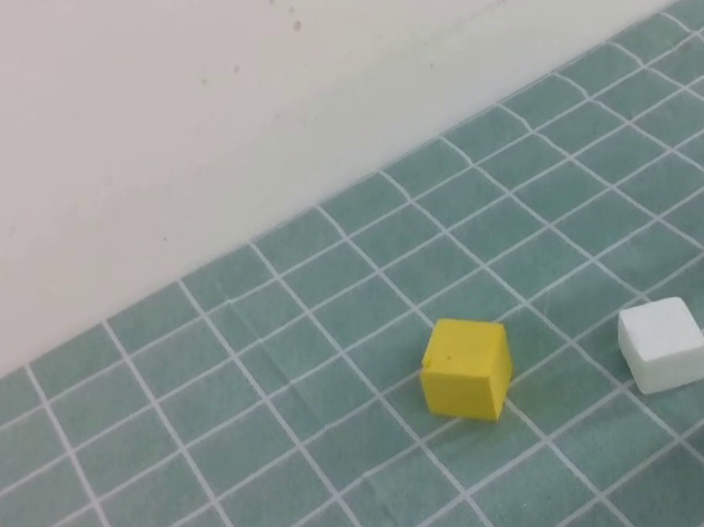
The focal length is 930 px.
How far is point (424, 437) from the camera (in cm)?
47.3
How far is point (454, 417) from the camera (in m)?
0.48
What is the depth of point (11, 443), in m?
0.51
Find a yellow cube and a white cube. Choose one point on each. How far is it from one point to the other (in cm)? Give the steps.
Yellow cube: pixel (468, 357), depth ≈ 45.6 cm
White cube: pixel (661, 342), depth ≈ 44.9 cm
Offset in the image plane ≈ 9.4 cm
Depth offset = 45.6 - 44.9 = 0.7 cm
Total distance = √(offset in the image plane² + depth offset²) = √(9.4² + 0.7²) = 9.4 cm
